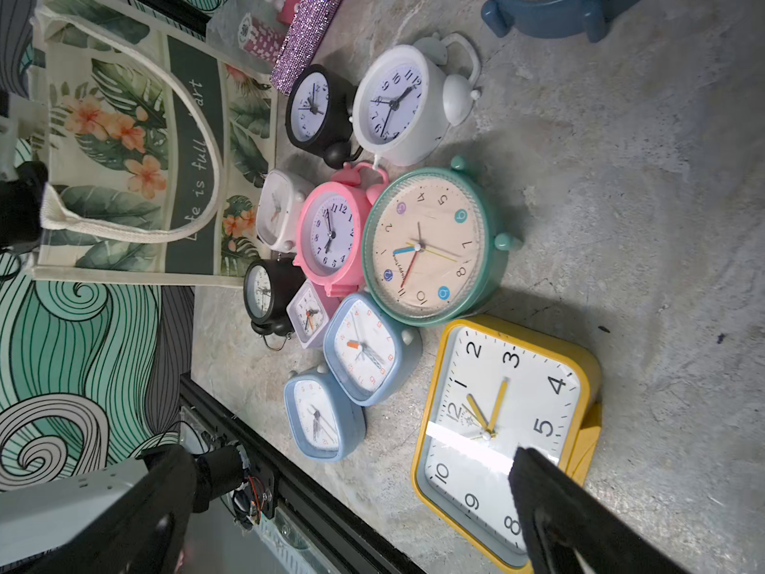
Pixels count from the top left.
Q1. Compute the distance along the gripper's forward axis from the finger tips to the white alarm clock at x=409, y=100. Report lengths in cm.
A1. 26.6 centimeters

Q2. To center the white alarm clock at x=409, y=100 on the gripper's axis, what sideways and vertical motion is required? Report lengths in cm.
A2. right by 5.5 centimeters, up by 9.6 centimeters

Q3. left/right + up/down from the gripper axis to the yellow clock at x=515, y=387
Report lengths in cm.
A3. right by 11.9 centimeters, down by 7.8 centimeters

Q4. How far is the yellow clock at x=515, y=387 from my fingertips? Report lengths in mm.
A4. 183 millimeters

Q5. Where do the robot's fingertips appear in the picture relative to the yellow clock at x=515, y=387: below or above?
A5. below

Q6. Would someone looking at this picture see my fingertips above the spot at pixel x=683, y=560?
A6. yes

